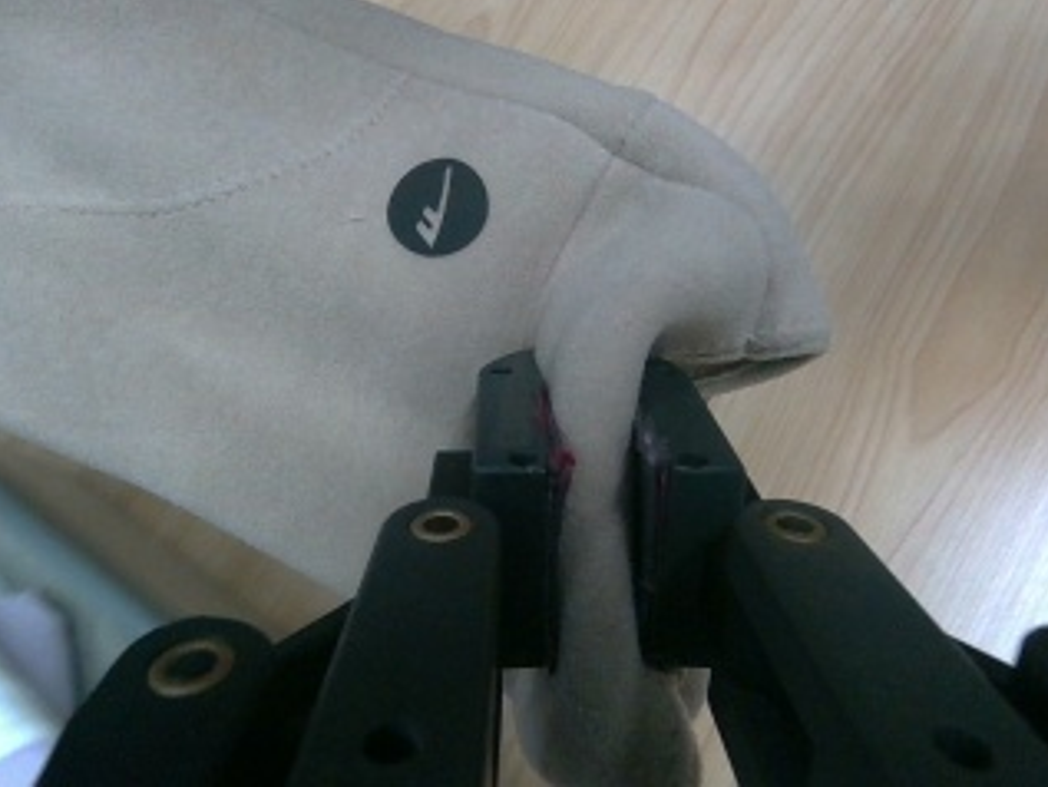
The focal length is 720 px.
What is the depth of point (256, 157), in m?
0.153
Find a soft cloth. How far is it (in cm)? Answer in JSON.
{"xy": [213, 213], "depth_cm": 15.0}
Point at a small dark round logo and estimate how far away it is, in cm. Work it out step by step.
Position in the image: (438, 206)
Edge pixels: (403, 244), (475, 172)
Size in pixels = √((475 − 403)² + (244 − 172)²) = 102 px
Real size ≈ 2.1 cm
Distance = focal length × real size / size in pixels = 720 × 2.1 / 102 = 14.8 cm
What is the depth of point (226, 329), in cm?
14.1
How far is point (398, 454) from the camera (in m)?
0.126
